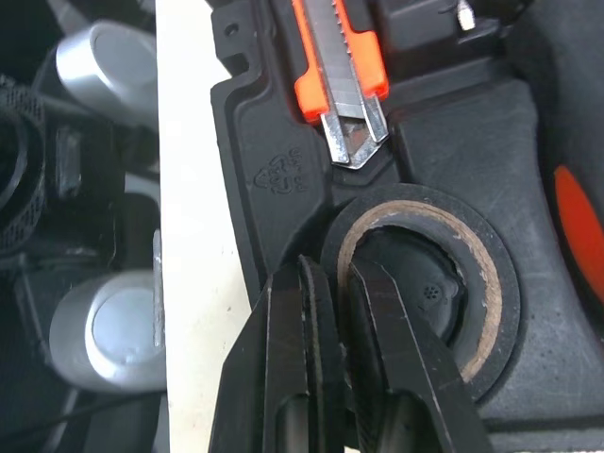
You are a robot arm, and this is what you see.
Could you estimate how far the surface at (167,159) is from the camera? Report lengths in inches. 6.1 inches.
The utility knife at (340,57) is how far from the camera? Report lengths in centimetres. 11.5 centimetres.
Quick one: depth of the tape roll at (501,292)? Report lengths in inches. 3.4 inches.
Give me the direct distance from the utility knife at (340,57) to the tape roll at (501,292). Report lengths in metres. 0.082 metres.
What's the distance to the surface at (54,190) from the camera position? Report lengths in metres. 0.273 metres.
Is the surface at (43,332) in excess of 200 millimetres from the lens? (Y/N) Y.
